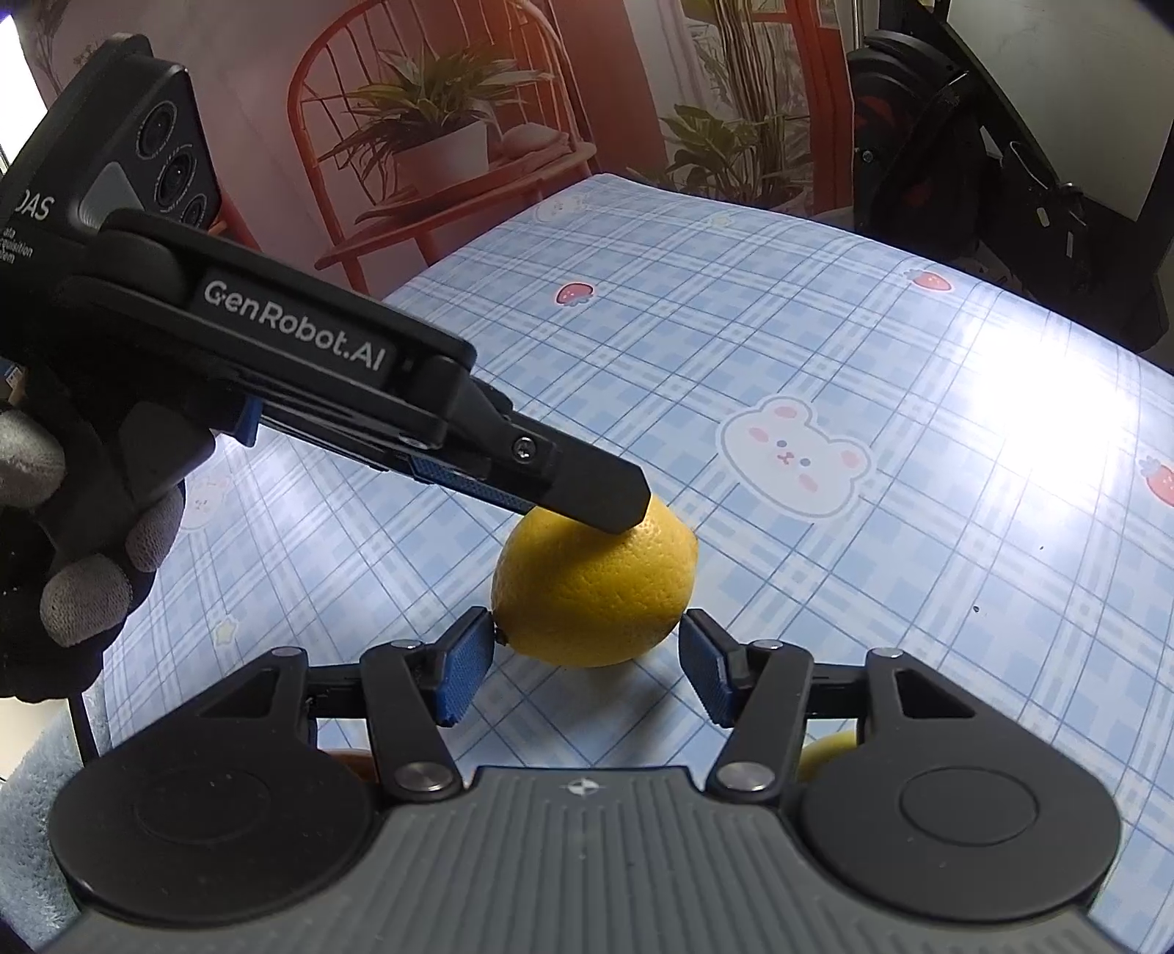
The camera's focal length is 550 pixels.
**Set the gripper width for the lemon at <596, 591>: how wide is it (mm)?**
50 mm

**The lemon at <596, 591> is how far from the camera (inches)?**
4.7 in

